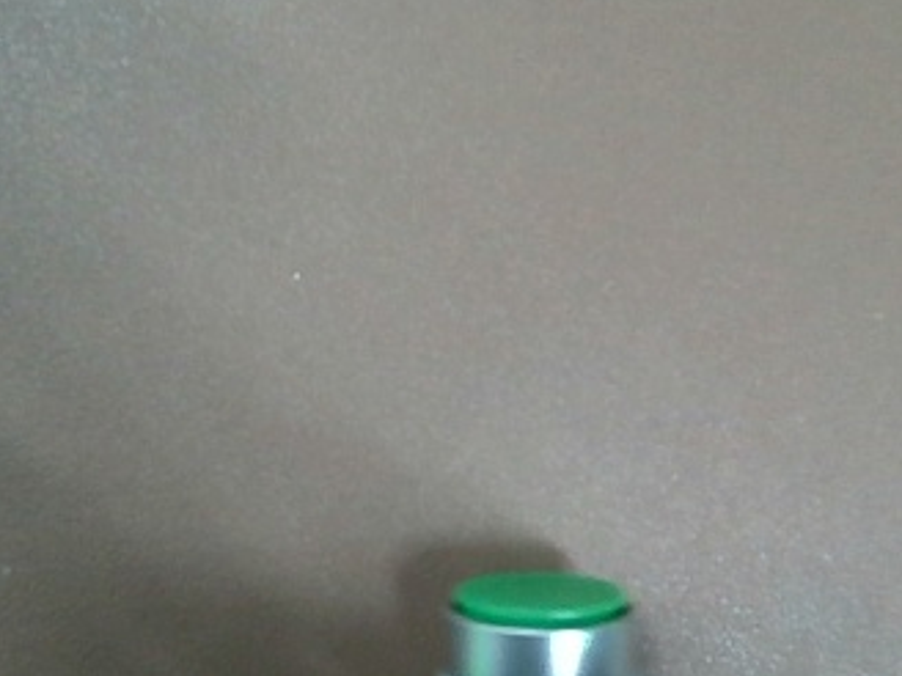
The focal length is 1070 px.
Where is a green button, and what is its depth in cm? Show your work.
Location: (548, 600)
Edges: (452, 600), (628, 600)
Size in the image = 628 - 452 = 176 px
Physical size ≈ 2.3 cm
Distance from the camera = focal length * physical size / size in the image = 1070 * 2.3 / 176 = 14.0 cm
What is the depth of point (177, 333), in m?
0.14
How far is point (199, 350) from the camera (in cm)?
14.4
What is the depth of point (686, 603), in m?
0.16
